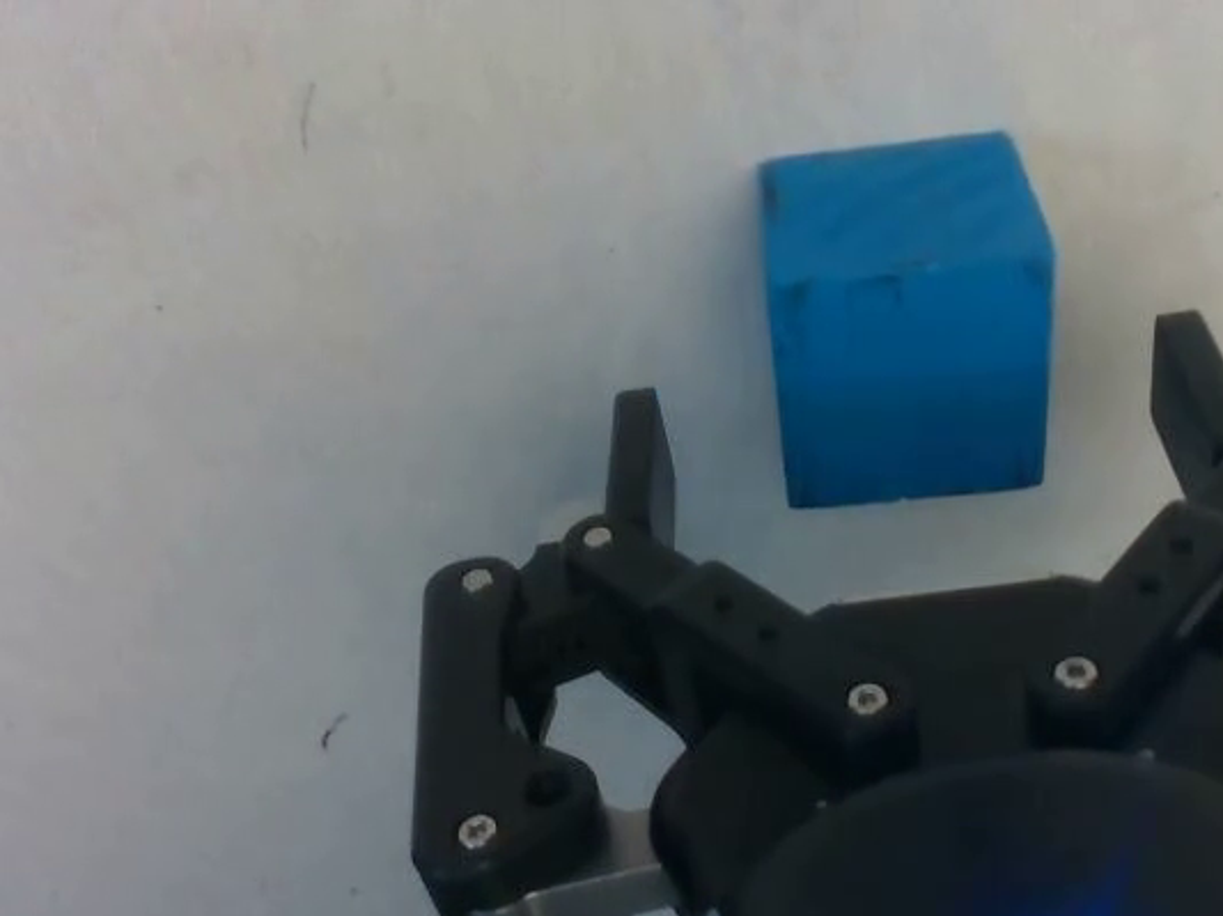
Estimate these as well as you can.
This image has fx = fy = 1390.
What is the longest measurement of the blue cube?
6.6 centimetres
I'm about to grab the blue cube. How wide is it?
4.7 centimetres
